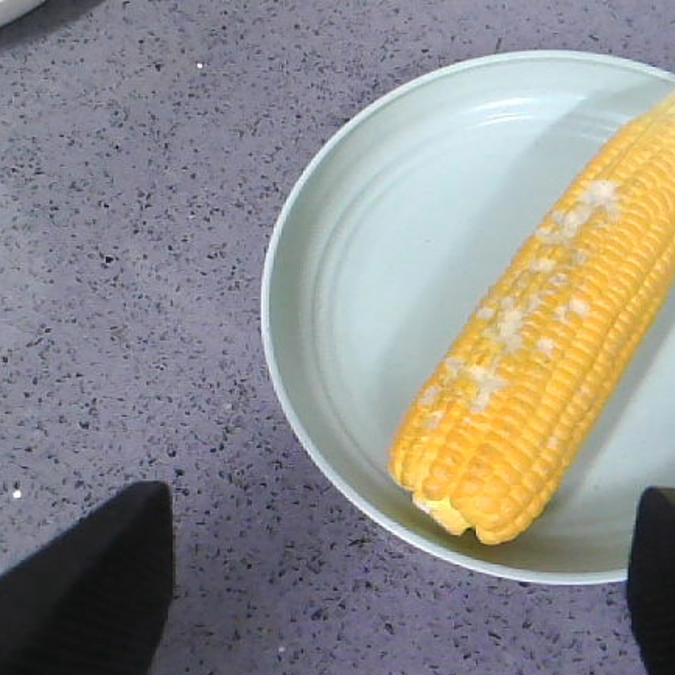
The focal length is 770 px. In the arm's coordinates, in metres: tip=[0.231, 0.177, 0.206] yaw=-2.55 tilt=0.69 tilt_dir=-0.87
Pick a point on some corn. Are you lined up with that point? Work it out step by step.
Corn: at (493, 428)
Where the gripper would land, going straight down: (437, 570)
Error right in the image ≈ 0.018 m
Error up in the image ≈ 0.037 m
Image right, in the arm's axes = (cos(yaw), sin(yaw)) = (cos(-2.55), sin(-2.55)) = (-0.830, -0.558)
Image up, in the arm's axes = (-sin(yaw), cos(yaw)) = (0.558, -0.830)
Move = error right × image right + error up × image up = 0.018 × (-0.830, -0.558) + 0.037 × (0.558, -0.830) = (0.006, -0.041) m
Target = tip + move = (0.231, 0.177) + (0.006, -0.041) = (0.237, 0.136) m
Length of the move = √(0.006² + (-0.041)²) = 0.041 m
Lined up (within 0.02 m)? 0.041 ≥ 0.02, so no
